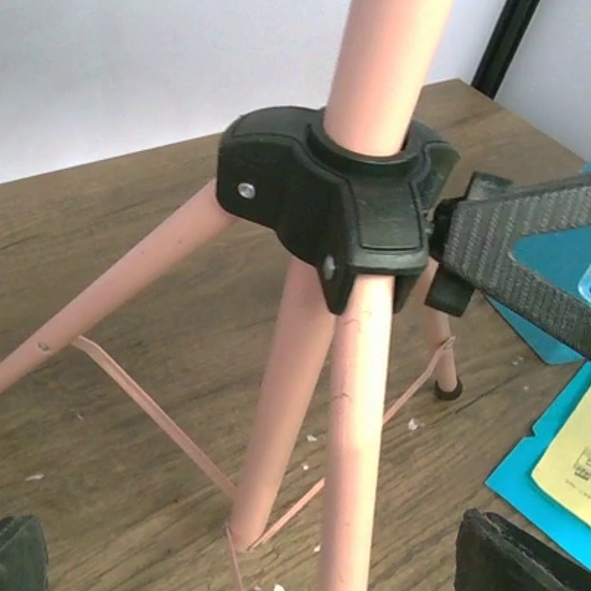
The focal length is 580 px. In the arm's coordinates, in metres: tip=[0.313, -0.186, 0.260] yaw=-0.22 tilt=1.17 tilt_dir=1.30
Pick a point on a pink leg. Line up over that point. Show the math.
Pink leg: at (305, 320)
Going straight down, the gripper lands: below the image
Offset right in the image ≈ 0.023 m
Offset up in the image ≈ 0.091 m
Image right, in the arm's axes = (cos(yaw), sin(yaw)) = (cos(-0.22), sin(-0.22)) = (0.976, -0.218)
Image up, in the arm's axes = (-sin(yaw), cos(yaw)) = (0.218, 0.976)
Move = offset right · image right + offset up · image up = 0.023 · (0.976, -0.218) + 0.091 · (0.218, 0.976) = (0.042, 0.084) m
Goal = tip + move = (0.313, -0.186) + (0.042, 0.084) = (0.355, -0.102) m
Distance to move = √(0.042² + 0.084²) = 0.094 m
Already lined up (within 0.02 m)? 0.094 ≥ 0.02, so no
